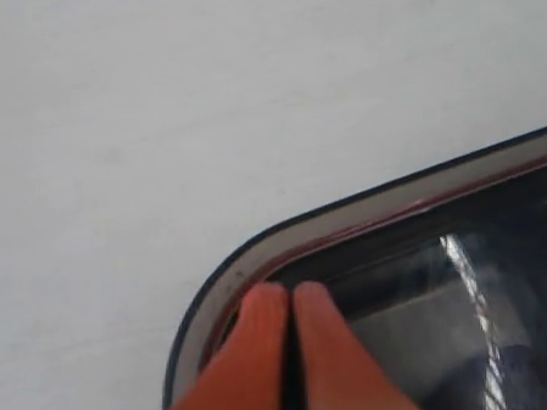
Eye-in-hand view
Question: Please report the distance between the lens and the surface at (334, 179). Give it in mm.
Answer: Around 220 millimeters

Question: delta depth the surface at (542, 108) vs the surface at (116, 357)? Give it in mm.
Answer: Around 30 millimeters

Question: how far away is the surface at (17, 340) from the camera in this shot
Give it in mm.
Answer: Around 201 millimeters

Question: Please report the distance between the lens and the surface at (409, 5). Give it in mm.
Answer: Around 243 millimeters

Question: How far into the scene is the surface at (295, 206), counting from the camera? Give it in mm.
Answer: Around 217 millimeters

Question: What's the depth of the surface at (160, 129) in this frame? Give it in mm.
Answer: Around 224 millimeters

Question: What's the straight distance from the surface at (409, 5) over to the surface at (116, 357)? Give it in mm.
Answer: Around 175 millimeters

